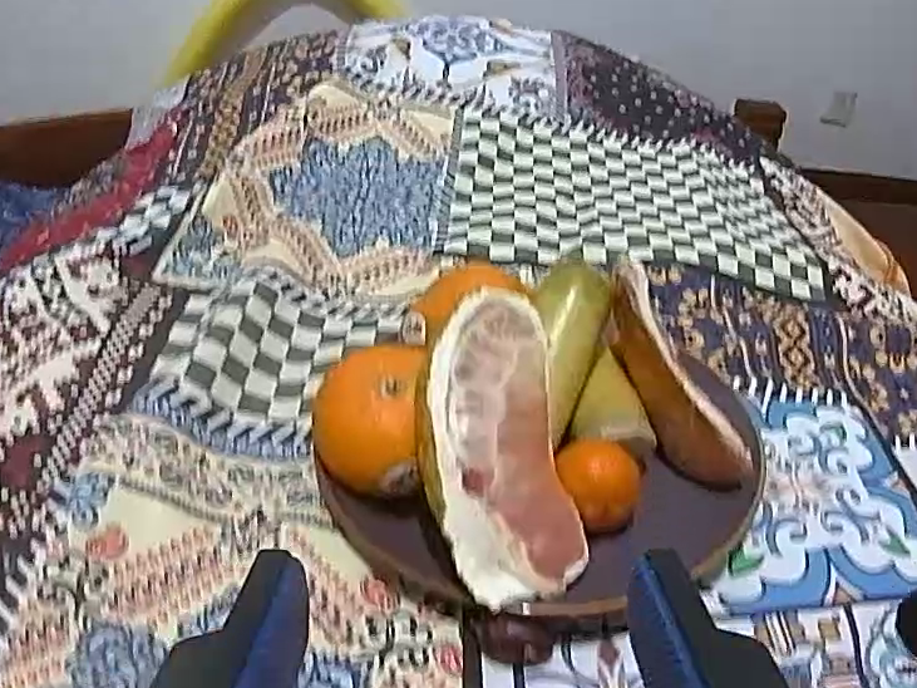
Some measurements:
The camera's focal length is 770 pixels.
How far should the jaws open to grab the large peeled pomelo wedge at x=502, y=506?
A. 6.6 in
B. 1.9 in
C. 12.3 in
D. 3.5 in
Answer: B
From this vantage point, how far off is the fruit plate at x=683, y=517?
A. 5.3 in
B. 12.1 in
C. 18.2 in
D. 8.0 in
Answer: B
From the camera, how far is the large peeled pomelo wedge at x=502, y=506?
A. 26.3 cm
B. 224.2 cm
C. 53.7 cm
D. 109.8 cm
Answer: A
